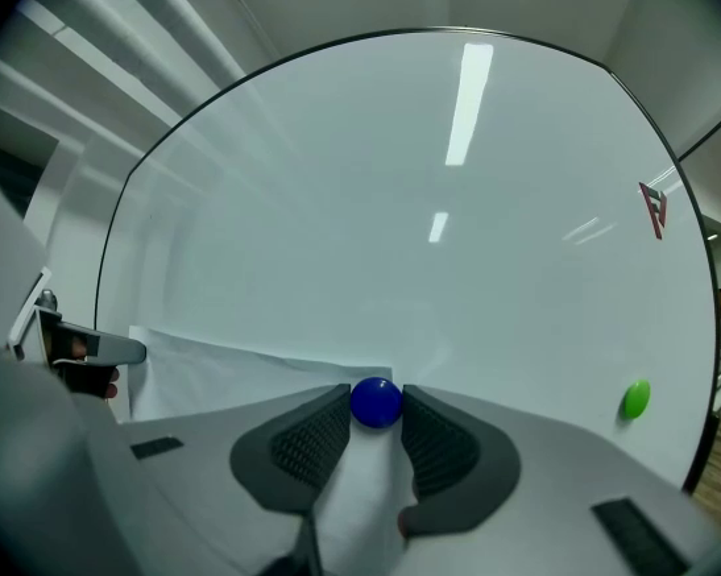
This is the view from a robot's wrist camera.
z offset the surface at (x=302, y=104) from the surface at (x=438, y=278): 6.5 cm.
farther item, the surface at (x=473, y=303) vs the surface at (x=369, y=231): The surface at (x=369, y=231).
estimated depth of the surface at (x=346, y=264): 12.3 cm.
lens-to-surface at (x=558, y=239) distance: 9.3 cm.
